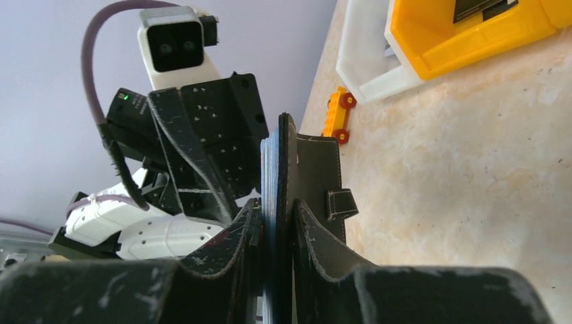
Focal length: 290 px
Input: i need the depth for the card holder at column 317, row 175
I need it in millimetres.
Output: Estimated at 174 mm.
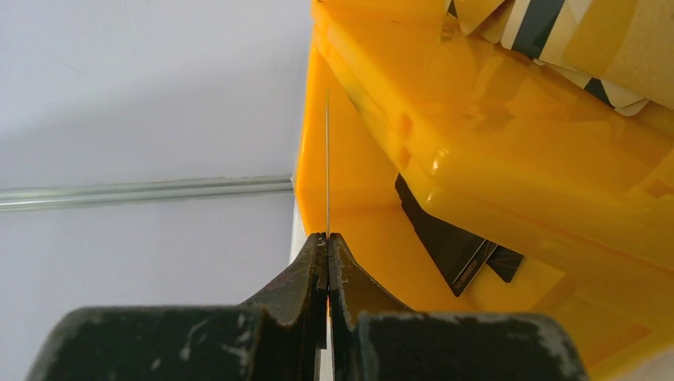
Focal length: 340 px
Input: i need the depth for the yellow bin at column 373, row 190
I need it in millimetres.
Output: Estimated at 244 mm.
